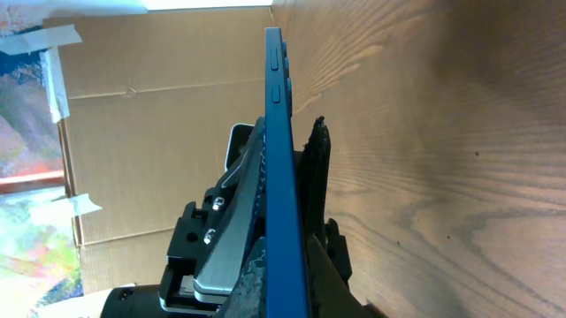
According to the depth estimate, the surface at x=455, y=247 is 28.0 cm from the camera.
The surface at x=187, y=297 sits 14.6 cm from the camera.
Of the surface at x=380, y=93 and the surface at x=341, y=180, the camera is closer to the surface at x=380, y=93.
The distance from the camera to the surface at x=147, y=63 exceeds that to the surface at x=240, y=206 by 61.7 cm.
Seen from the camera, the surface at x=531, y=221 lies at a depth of 20.6 cm.
